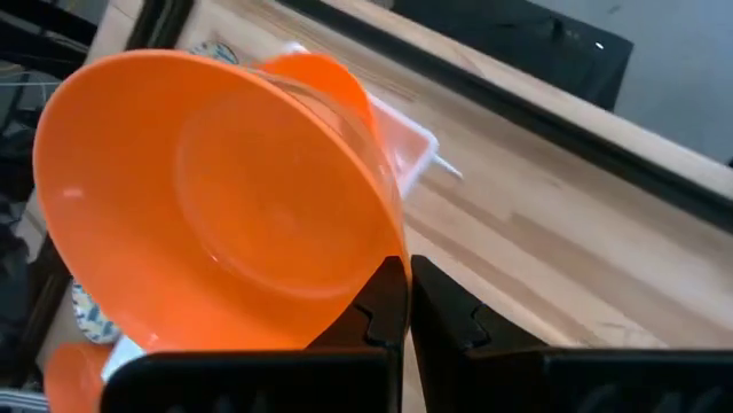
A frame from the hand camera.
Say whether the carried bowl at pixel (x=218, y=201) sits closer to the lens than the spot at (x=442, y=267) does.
Yep.

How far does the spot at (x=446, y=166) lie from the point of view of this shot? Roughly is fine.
About 0.38 m.

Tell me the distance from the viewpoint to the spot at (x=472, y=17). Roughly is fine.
About 0.71 m.

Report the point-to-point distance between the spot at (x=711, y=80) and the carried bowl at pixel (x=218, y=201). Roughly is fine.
About 1.28 m.

